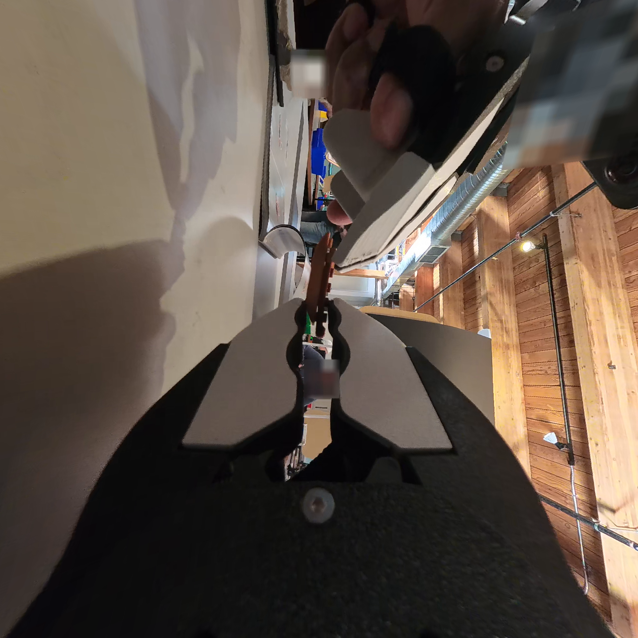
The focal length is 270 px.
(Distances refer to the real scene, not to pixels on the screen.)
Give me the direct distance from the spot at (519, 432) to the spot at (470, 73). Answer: 161.2 in
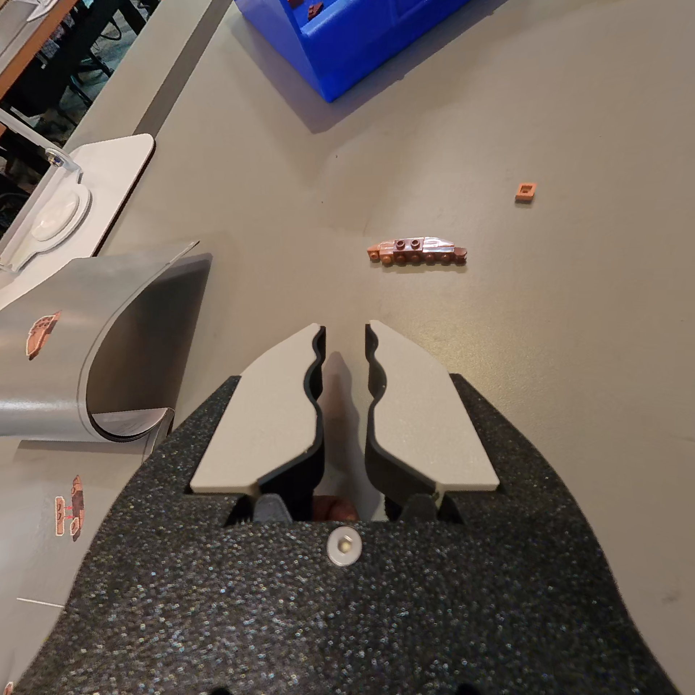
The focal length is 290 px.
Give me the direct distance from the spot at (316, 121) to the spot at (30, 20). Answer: 71.4 in
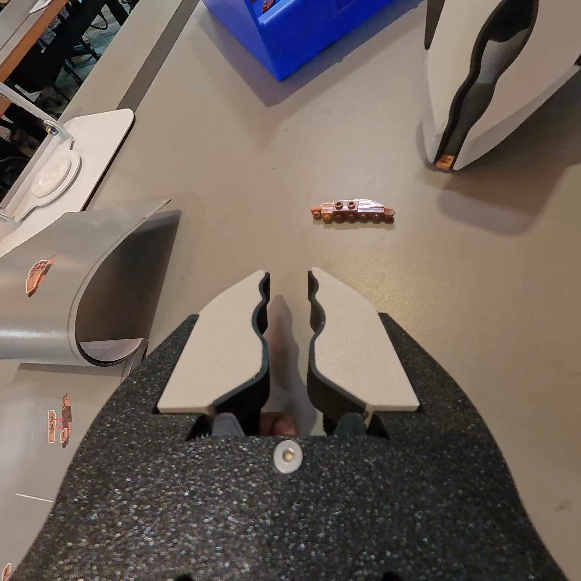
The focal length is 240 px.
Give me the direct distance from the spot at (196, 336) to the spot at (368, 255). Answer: 4.5 in
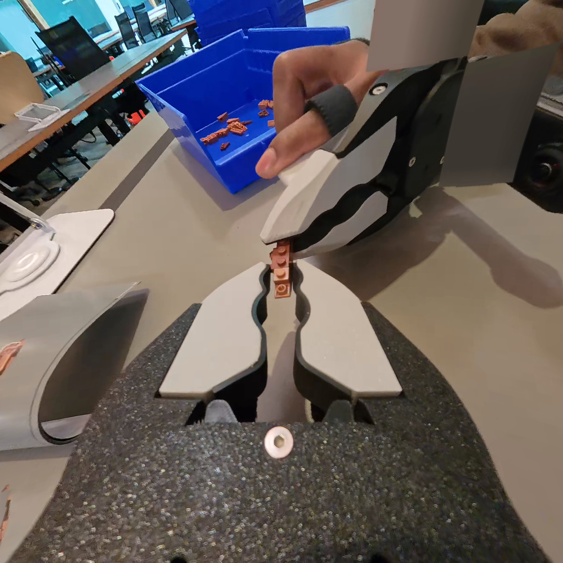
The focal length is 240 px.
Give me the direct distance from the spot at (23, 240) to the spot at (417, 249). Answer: 23.0 in
